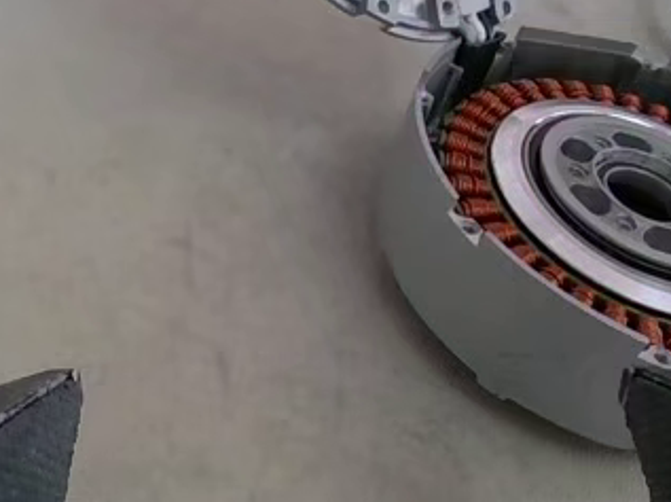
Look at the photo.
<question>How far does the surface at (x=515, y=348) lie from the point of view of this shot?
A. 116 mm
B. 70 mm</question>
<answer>A</answer>
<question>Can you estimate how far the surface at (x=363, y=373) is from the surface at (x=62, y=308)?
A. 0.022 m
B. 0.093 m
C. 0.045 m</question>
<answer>C</answer>
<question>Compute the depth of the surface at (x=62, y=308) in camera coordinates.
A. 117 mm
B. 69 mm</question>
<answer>A</answer>
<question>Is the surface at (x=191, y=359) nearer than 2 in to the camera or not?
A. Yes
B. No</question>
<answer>B</answer>
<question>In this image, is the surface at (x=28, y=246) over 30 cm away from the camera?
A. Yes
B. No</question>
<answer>B</answer>
